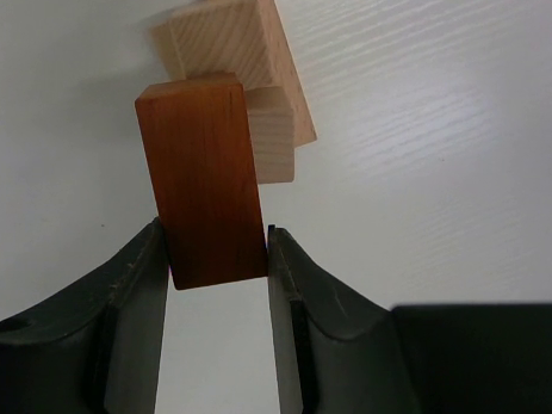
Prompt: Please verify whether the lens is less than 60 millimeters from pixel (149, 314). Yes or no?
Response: No.

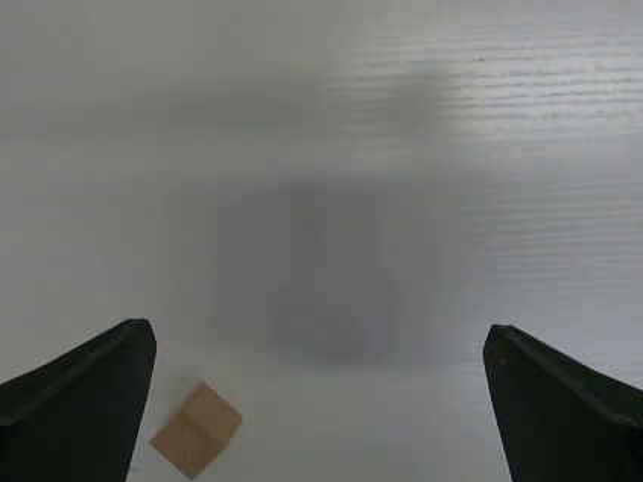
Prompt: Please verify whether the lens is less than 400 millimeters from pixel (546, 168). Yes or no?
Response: Yes.

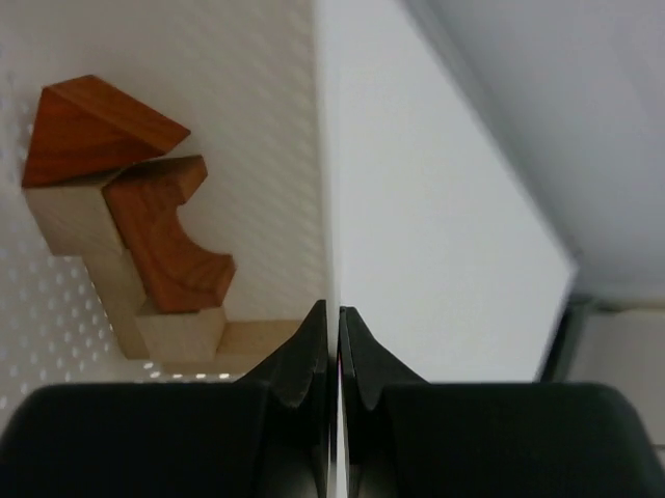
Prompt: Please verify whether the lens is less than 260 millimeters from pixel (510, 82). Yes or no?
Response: No.

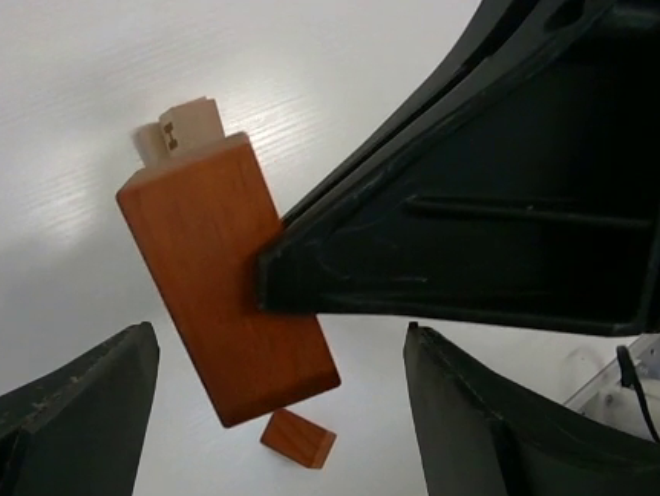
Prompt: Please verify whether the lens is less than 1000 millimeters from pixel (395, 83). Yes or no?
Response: Yes.

